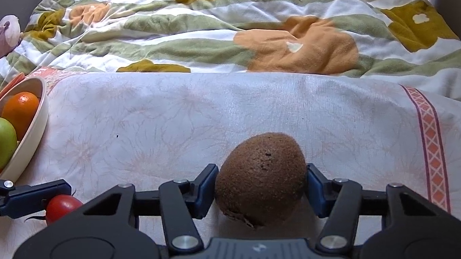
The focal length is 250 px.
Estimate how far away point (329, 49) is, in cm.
51.4
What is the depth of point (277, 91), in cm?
22.2
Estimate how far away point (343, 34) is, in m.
0.529
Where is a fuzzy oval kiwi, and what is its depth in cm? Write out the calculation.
Pixel: (261, 178)
Edges: (224, 160), (302, 196)
Apparent size = √((302 − 224)² + (196 − 160)²) = 86 px
True size ≈ 4.2 cm
Distance from the camera = focal length × true size / apparent size = 250 × 4.2 / 86 = 12.2 cm
